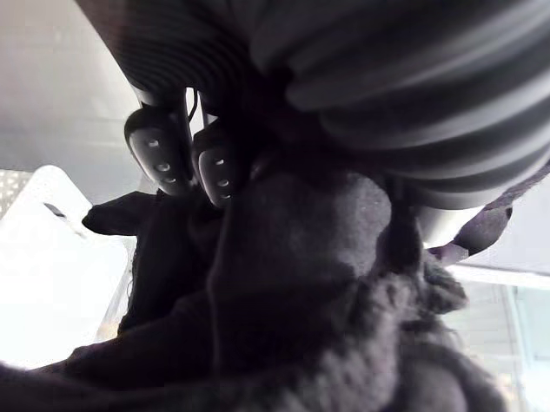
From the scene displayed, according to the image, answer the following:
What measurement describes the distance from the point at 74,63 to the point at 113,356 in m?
0.321

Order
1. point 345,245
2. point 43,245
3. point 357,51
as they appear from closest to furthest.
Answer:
1. point 357,51
2. point 345,245
3. point 43,245

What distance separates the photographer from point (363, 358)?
0.059 m

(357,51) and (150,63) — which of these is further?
(150,63)

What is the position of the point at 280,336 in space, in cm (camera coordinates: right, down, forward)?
(0.1, 3.2, 6.3)

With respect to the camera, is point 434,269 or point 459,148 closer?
point 459,148

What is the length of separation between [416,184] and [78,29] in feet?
1.044

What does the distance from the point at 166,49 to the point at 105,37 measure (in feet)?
0.049

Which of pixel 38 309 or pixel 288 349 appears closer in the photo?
pixel 288 349

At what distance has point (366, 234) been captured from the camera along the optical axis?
0.247ft

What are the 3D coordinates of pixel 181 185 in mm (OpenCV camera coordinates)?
(-40, -9, 112)

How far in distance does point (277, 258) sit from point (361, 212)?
28 millimetres

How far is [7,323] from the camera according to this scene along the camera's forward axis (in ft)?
1.097

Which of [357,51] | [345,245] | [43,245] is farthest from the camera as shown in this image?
[43,245]

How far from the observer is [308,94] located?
6.2 centimetres

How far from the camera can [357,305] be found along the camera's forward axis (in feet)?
0.216

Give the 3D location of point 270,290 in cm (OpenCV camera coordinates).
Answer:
(-0.1, 2.3, 6.9)

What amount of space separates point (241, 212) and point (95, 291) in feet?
1.392

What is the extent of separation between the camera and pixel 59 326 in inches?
13.91

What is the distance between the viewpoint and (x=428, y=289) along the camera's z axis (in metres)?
0.077

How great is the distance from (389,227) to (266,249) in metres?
0.040

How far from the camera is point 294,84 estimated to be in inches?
2.47

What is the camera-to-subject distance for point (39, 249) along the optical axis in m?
0.347
